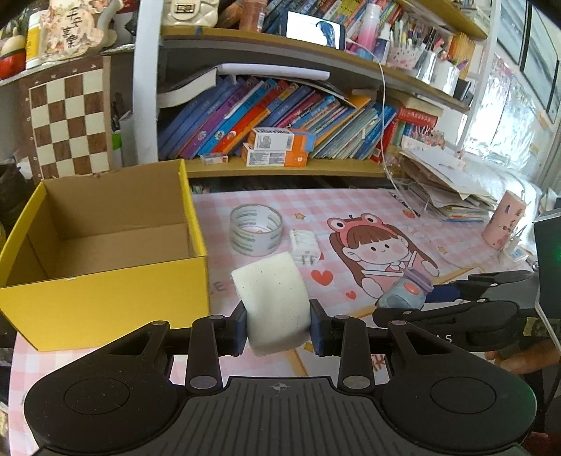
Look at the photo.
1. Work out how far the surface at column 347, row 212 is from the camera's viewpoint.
That's 54.6 cm.
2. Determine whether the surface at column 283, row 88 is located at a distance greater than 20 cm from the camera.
yep
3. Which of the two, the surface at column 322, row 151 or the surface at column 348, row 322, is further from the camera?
The surface at column 322, row 151 is the more distant one.
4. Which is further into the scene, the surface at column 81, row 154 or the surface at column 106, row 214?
The surface at column 106, row 214 sits farther back.
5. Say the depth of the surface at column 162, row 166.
The camera is 34.2 cm from the surface at column 162, row 166.
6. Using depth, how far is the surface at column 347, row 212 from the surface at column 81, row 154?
51.1 cm or so.
